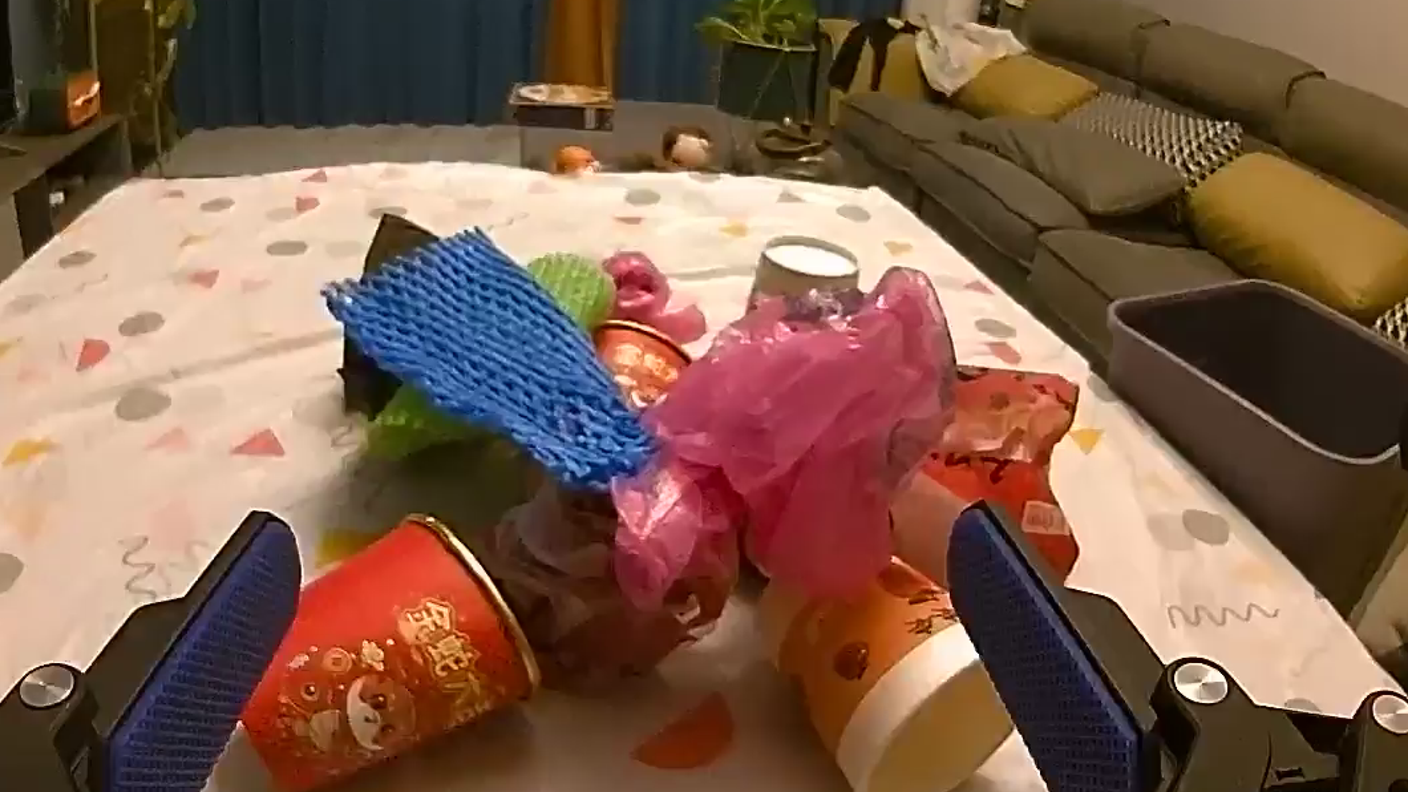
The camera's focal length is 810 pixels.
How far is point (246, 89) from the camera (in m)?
3.13
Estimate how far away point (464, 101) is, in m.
3.32
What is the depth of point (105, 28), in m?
1.94
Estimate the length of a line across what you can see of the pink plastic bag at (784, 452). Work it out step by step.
Physical size ≈ 8.7 cm
Endpoints: (776, 299), (791, 584)
Size in pixels = √((791 − 776)² + (584 − 299)²) = 285 px
